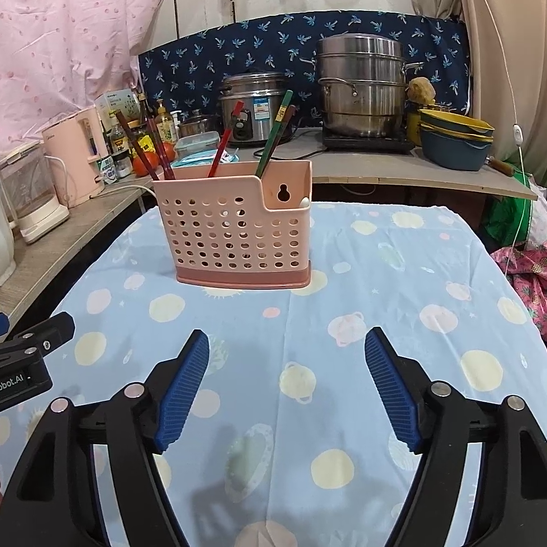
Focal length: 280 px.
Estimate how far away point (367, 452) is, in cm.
18.3
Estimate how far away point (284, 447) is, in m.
0.193
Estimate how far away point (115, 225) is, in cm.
55.1
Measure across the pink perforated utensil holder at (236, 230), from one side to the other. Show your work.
True span ≈ 15.9 cm
Edges: (232, 163), (234, 287)
Span in the image = √((234 - 232)² + (287 - 163)²) = 124 px
